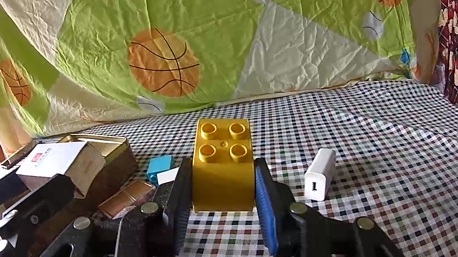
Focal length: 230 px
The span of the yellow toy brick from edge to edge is 31 mm.
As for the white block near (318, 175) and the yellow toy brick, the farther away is the white block.
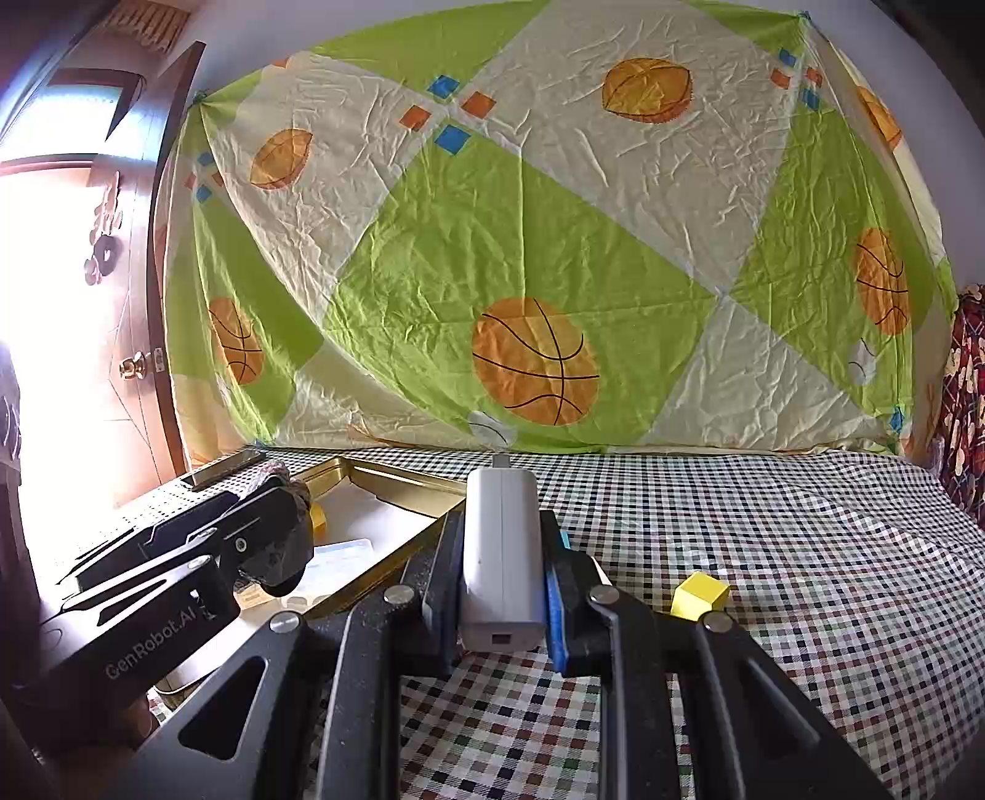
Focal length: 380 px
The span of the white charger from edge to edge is 20 mm.
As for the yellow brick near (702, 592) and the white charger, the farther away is the yellow brick.
